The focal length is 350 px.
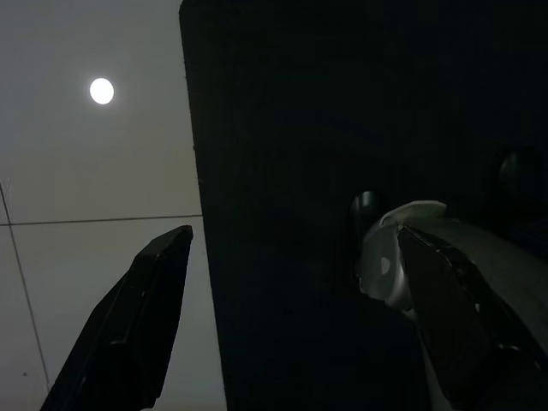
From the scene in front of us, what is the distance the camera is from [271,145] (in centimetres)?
61.2

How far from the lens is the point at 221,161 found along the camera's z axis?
0.626 meters

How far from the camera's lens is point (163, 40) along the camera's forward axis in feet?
1.941

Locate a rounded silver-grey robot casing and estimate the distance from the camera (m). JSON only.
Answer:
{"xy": [390, 261], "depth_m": 0.291}

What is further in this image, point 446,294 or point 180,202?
point 180,202

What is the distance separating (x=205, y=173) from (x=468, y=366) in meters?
0.591

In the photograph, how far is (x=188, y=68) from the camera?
0.607 m

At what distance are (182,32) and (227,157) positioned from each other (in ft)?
0.750

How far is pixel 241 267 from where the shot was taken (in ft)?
2.134

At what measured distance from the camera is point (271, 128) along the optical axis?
607 mm

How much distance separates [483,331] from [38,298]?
0.828m

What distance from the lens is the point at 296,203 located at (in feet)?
2.052

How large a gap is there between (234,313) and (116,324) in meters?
0.627

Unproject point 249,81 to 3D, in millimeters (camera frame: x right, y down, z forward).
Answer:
(-48, -211, 598)

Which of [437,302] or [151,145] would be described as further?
[151,145]

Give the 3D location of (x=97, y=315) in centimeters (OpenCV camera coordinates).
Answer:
(-3.8, 2.3, 7.2)

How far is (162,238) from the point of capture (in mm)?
100
